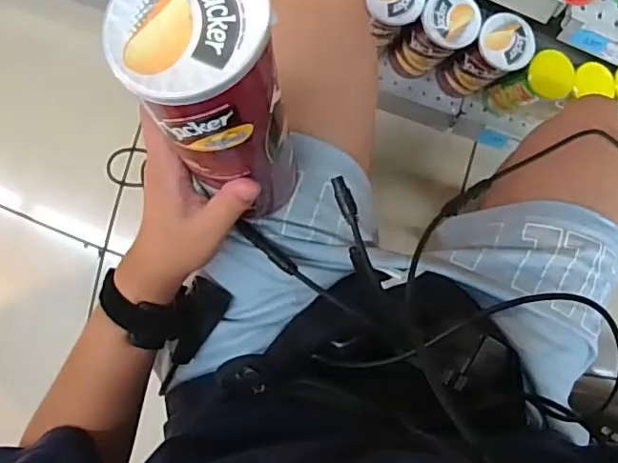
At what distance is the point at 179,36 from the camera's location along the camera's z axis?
0.811ft

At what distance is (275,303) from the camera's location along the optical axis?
0.472 metres

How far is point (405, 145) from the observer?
101.4 centimetres

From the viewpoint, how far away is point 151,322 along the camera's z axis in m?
0.419

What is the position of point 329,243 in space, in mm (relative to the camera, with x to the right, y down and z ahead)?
(16, 10, 478)

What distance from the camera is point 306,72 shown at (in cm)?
47.6

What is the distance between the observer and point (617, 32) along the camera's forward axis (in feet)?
2.008

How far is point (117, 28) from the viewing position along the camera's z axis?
245 mm

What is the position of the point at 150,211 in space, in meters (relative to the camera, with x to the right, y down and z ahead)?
(-0.111, -0.011, 0.399)

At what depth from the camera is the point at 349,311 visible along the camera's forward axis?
442 millimetres

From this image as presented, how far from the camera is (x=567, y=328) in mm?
506

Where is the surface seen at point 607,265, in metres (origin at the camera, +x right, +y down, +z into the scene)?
(0.288, 0.040, 0.520)
